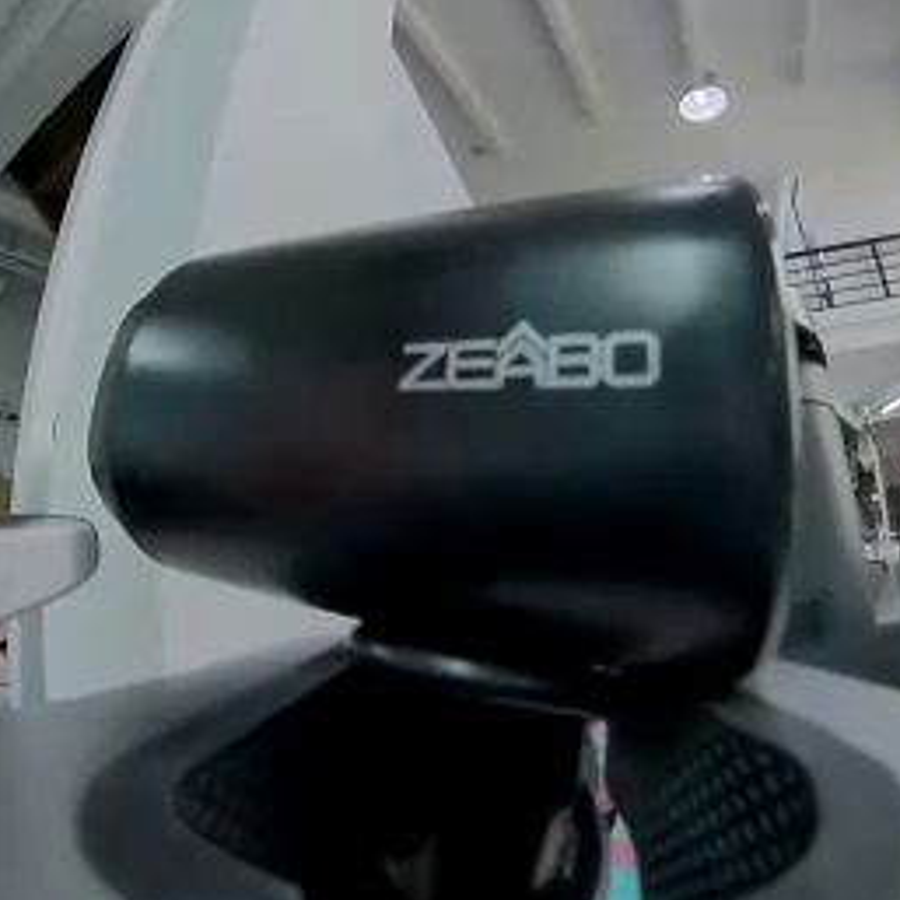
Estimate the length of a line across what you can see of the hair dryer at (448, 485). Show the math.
Real span ≈ 7.8 cm
Edge pixels: (415, 221), (470, 659)
Span in pixels = √((470 − 415)² + (659 − 221)²) = 441 px
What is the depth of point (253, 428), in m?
0.089
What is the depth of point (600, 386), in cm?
7.3
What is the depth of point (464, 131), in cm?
623.9
